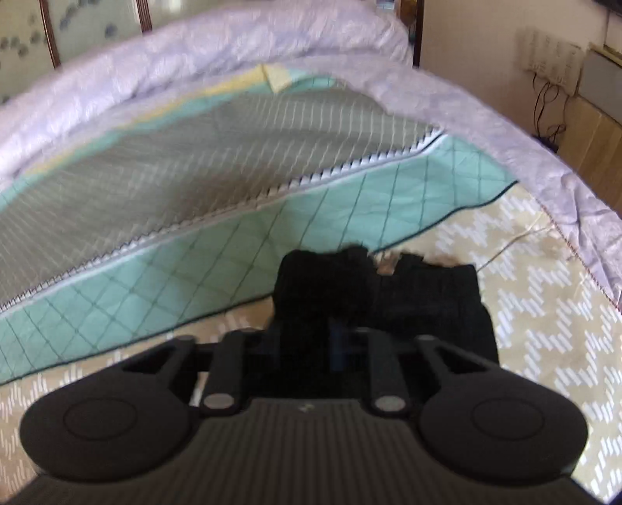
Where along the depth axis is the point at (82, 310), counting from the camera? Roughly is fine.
15 cm
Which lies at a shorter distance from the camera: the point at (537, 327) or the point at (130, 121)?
the point at (537, 327)
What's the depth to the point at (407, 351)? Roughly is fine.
8 cm
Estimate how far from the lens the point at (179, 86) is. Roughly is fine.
48 cm
